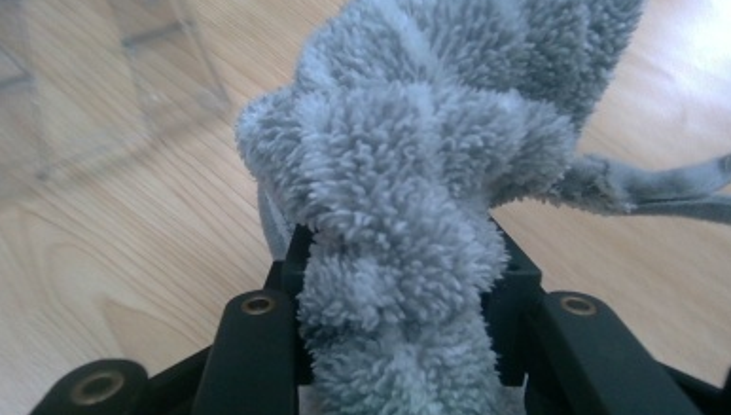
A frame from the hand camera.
Prompt: Tell me the distance from the camera to the surface at [116, 40].
A: 2598 mm
B: 548 mm
C: 252 mm
D: 1193 mm
Response: C: 252 mm

Prompt: Need depth of the surface at [141, 396] from the camera.
A: 16 mm
B: 55 mm
C: 30 mm
Response: B: 55 mm

Prompt: Give me the depth of the surface at [720, 103].
A: 227 mm
B: 113 mm
C: 456 mm
D: 57 mm
Response: A: 227 mm

